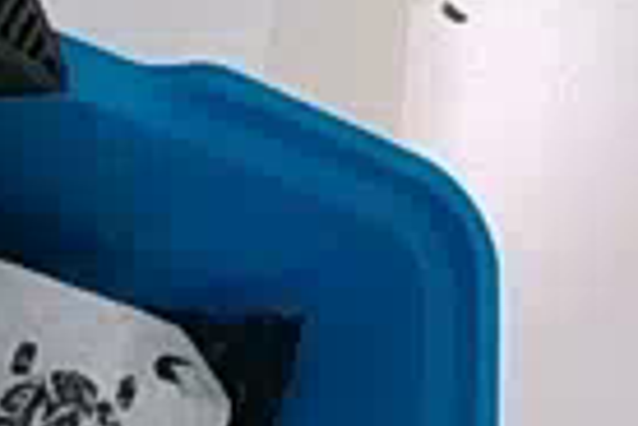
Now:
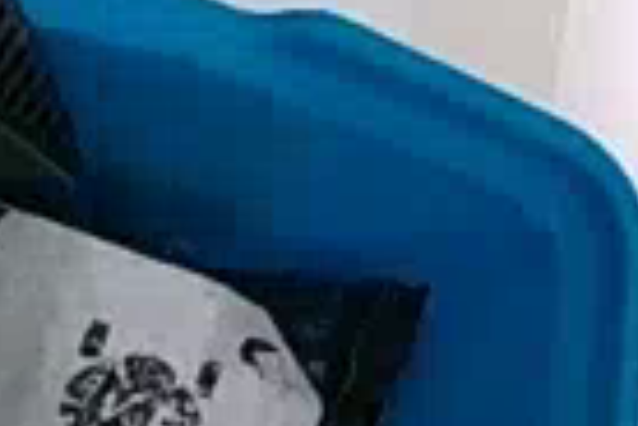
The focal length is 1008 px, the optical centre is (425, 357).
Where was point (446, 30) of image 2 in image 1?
[302, 88]
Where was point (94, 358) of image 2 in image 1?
[24, 375]
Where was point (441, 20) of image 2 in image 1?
[298, 80]
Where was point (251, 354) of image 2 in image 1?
[167, 368]
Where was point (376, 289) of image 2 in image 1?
[261, 309]
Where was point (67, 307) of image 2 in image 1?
out of view
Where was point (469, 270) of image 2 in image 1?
[343, 288]
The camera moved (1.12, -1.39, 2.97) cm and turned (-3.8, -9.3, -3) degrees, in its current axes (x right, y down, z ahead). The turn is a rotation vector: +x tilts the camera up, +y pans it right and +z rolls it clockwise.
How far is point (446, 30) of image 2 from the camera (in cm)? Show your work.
Match in image 1: (302, 88)
Lens distortion: small
With the camera's turn undone = (302, 88) rotated by (3.8, 9.3, 3) degrees = (482, 15)
Shift in x = 482 − 446 = 36 px
Pixels from centre = 482 − 425 = 57 px
Depth = (focal length × move right − pixels from centre × move ahead) ÷ shift = (1008 × 1.12 − 57 × 2.97) ÷ 36 = (1128.96 − 169.29) ÷ 36 = 959.67 ÷ 36 = 26.7 cm
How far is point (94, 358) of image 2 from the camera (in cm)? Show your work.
Match in image 1: (24, 375)
Lens distortion: small
With the camera's turn undone = (24, 375) rotated by (3.8, 9.3, 3) degrees = (204, 293)
Shift in x = 204 − 94 = 110 px
Pixels from centre = 204 − 425 = -221 px
Depth = (focal length × move right − pixels from centre × move ahead) ÷ shift = (1008 × 1.12 − (-221) × 2.97) ÷ 110 = (1128.96 − (-656.37)) ÷ 110 = 1785.33 ÷ 110 = 16.2 cm
